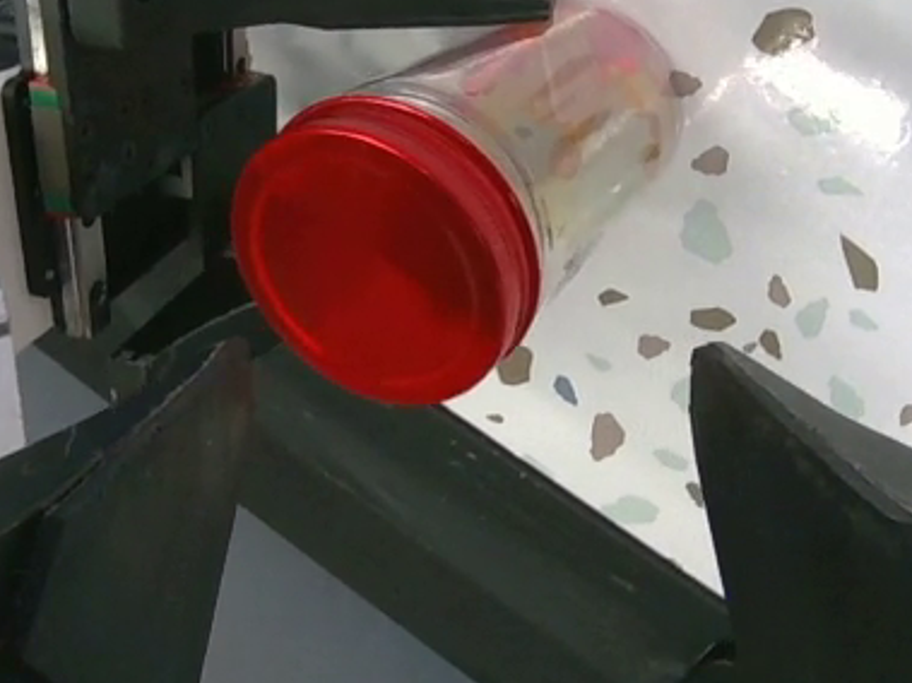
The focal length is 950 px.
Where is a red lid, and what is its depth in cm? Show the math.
Pixel: (386, 241)
Endpoints: (279, 135), (494, 363)
Span in the image = √((494 − 279)² + (363 − 135)²) = 313 px
Actual span ≈ 5.8 cm
Distance = focal length × actual span / span in the image = 950 × 5.8 / 313 = 17.6 cm
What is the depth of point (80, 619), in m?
0.08
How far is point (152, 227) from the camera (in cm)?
23.7
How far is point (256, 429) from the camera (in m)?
0.40
